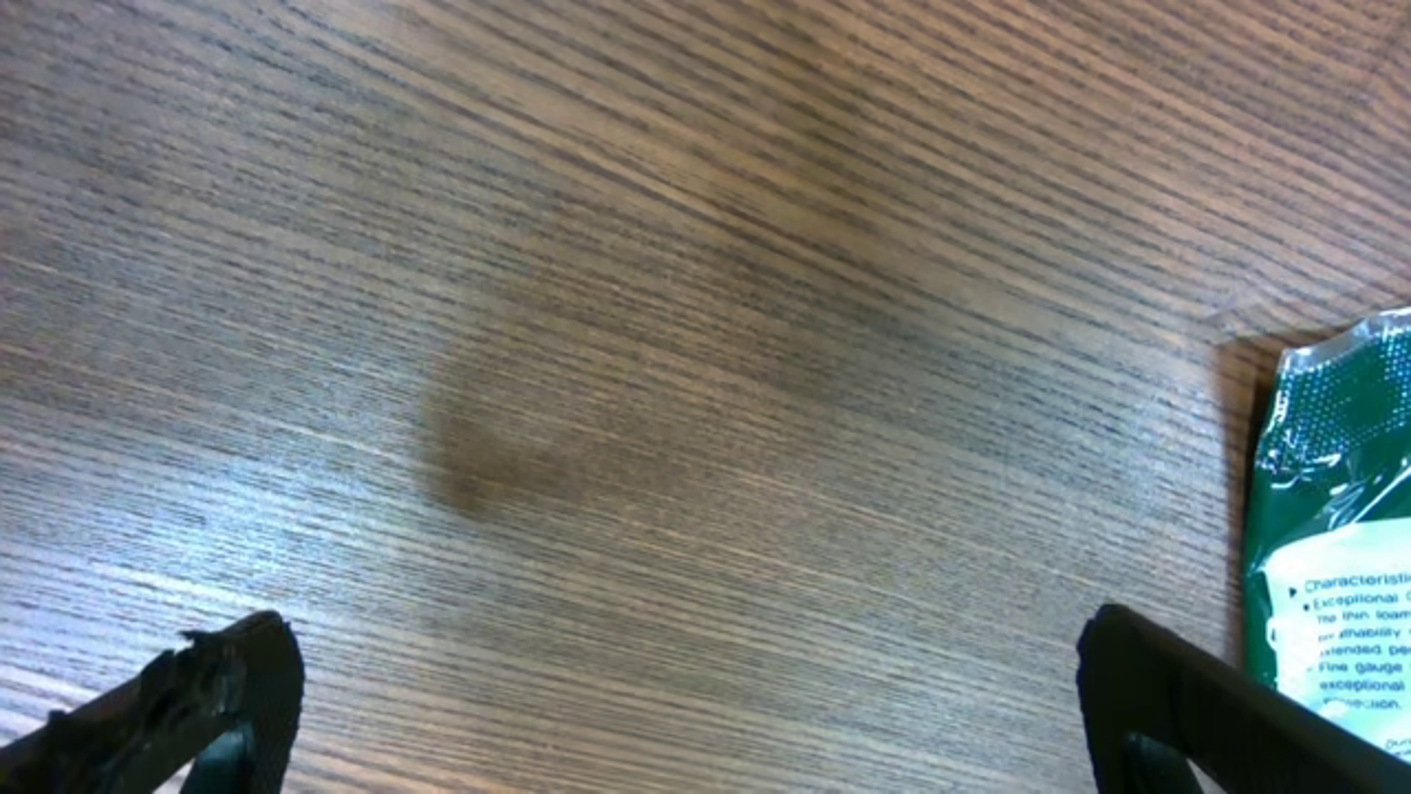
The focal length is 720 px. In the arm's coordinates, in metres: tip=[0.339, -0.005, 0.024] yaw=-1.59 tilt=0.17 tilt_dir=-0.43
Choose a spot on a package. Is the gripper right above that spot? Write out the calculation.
Package: at (1330, 492)
Going straight down, the gripper lands at: (689, 524)
Gap right in the image ≈ 0.124 m
Gap up in the image ≈ 0.004 m
Image right, in the arm's axes = (cos(yaw), sin(yaw)) = (cos(-1.59), sin(-1.59)) = (-0.019, -1.000)
Image up, in the arm's axes = (-sin(yaw), cos(yaw)) = (1.000, -0.019)
Move = gap right * image right + gap up * image up = 0.124 * (-0.019, -1.000) + 0.004 * (1.000, -0.019) = (0.002, -0.124) m
New position = tip + move = (0.339, -0.005) + (0.002, -0.124) = (0.341, -0.129) m
Length of the move = sqrt(0.002^2 + (-0.124)^2) = 0.124 m
Lined up (within 0.02 m)? 0.124 >= 0.02, so no
